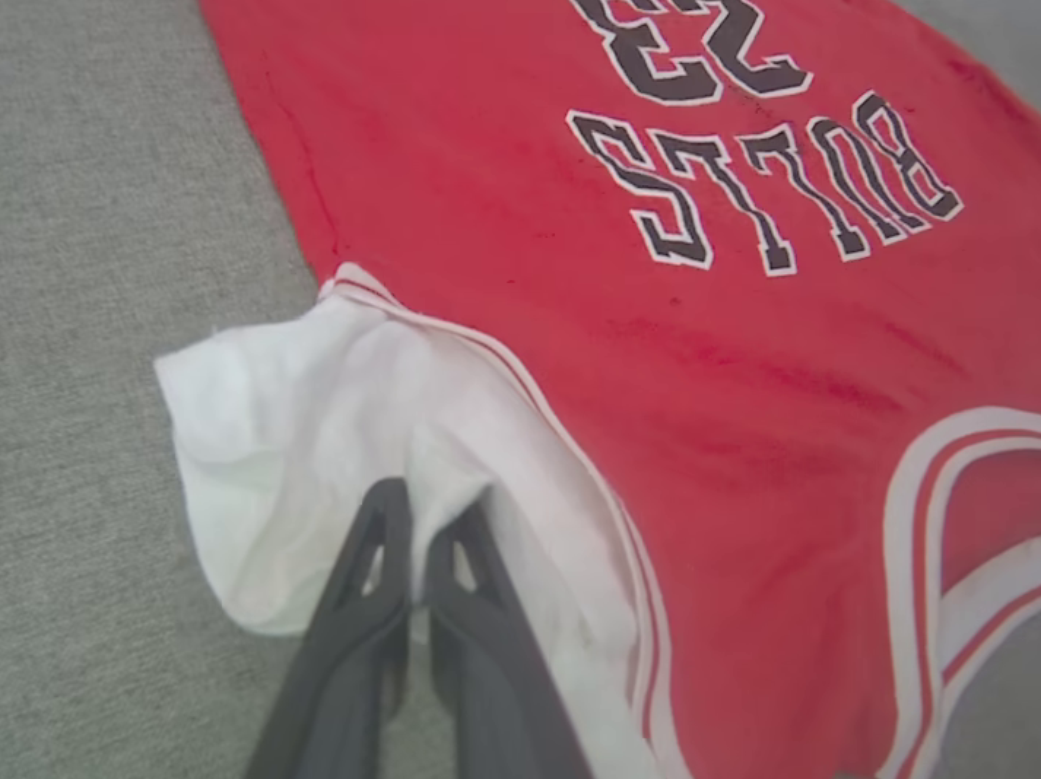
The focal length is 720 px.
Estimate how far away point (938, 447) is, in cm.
21.4
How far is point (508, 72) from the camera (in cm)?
25.5
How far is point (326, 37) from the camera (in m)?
0.244
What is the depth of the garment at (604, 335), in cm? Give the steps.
Real size ≈ 29.3 cm
Endpoints: (229, 70), (1014, 626)
Size in the image = √((1014 - 229)² + (626 - 70)²) = 962 px
Distance = focal length · real size / size in the image = 720 · 29.3 / 962 = 21.9 cm
